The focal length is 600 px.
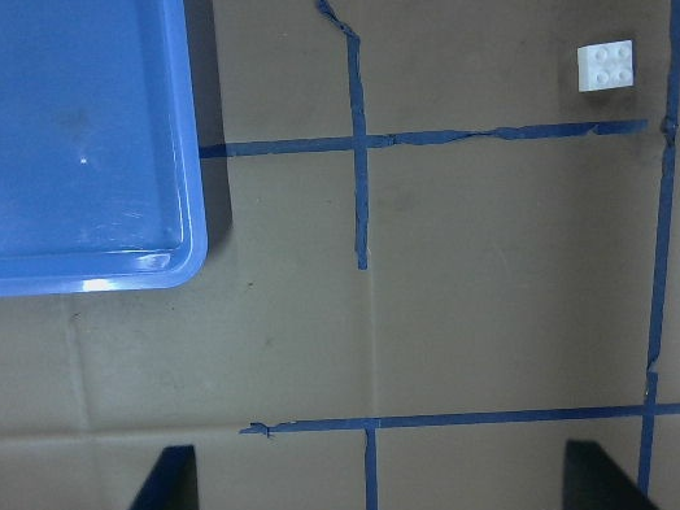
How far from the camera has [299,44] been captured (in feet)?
1.447

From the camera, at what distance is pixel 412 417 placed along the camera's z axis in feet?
1.706

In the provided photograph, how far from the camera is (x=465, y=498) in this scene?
0.540 meters

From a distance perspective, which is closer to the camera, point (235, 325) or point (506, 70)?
point (506, 70)

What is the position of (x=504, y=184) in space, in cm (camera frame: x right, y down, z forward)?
(12.8, -5.5, 46.8)

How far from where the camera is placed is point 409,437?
525 mm

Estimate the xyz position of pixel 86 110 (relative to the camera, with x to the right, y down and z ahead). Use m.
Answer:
(-0.194, -0.110, 0.455)

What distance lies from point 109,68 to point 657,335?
19.14 inches

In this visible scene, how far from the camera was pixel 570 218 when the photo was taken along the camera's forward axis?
0.474m

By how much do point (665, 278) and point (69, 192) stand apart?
482 millimetres

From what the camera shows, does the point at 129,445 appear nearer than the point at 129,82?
No

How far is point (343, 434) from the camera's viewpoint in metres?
0.524

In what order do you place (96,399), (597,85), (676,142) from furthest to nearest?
(96,399) > (676,142) > (597,85)

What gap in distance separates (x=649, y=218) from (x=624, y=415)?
173 millimetres

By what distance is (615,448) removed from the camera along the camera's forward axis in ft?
1.731

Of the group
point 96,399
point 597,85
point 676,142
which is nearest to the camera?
point 597,85

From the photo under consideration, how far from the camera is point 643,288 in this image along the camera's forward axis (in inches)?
19.27

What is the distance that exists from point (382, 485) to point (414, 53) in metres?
0.367

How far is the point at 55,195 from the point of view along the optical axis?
1.548 feet

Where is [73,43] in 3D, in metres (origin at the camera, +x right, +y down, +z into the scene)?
(-0.199, -0.158, 0.442)

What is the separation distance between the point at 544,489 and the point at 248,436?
0.870 ft

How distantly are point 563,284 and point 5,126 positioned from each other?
45.8 cm

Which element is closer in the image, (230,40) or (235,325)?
(230,40)
